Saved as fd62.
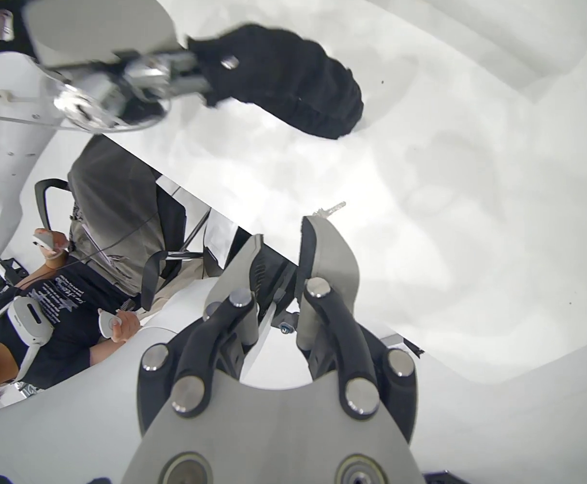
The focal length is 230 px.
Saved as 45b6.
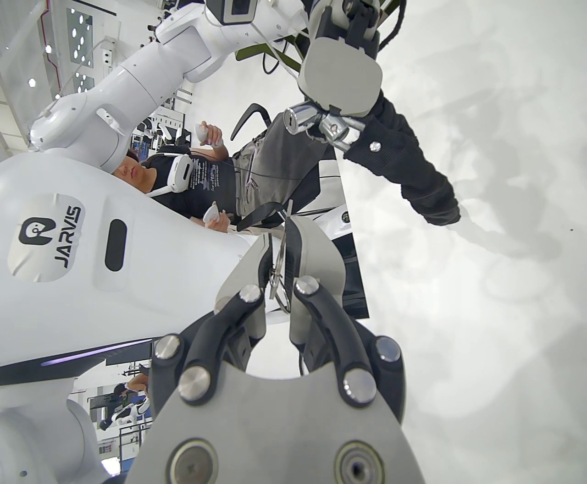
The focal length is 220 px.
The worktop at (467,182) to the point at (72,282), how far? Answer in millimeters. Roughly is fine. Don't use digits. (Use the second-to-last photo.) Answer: One thousand forty-five millimetres.
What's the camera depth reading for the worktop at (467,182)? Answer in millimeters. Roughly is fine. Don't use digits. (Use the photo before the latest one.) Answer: Two hundred seventy-four millimetres.
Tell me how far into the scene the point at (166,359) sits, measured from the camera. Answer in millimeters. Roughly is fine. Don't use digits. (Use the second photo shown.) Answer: Sixty-eight millimetres.
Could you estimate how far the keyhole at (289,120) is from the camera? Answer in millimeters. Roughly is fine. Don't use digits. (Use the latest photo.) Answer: One hundred sixty-one millimetres.
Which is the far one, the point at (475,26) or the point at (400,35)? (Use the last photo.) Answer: The point at (400,35).
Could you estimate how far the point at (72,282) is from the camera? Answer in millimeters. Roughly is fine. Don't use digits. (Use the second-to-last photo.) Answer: Six hundred ninety-three millimetres.
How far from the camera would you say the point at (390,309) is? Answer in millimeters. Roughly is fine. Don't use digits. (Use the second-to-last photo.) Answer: Four hundred ten millimetres.
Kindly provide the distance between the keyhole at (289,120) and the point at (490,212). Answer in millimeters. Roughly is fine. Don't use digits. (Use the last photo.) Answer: Three hundred twenty-one millimetres.
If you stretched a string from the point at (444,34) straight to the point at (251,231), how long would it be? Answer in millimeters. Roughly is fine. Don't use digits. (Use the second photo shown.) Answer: Nine hundred five millimetres.
